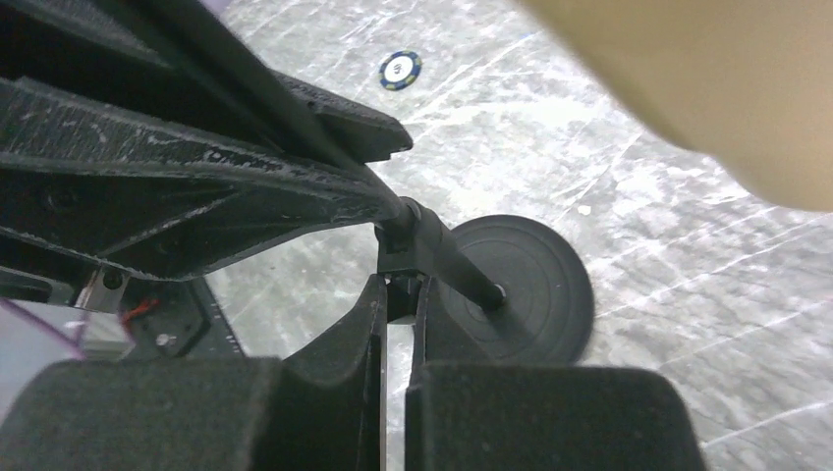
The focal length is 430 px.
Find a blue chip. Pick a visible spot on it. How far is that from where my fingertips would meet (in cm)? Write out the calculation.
Where the fingertips would meet: pixel (407, 287), depth ≈ 14.9 cm
Blue chip: pixel (400, 69), depth ≈ 37.3 cm
Forward = object depth − fingertip depth = 37.3 − 14.9 = 22.4 cm
Right of the fingertips ≈ -1.5 cm
Down from the fingertips ≈ -16.3 cm
Distance = √(forward² + right² + down²) = √(22.4² + (-1.5)² + (-16.3)²) = 27.7 cm
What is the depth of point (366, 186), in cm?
10.5
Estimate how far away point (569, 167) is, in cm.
28.5
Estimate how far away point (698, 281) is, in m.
0.233
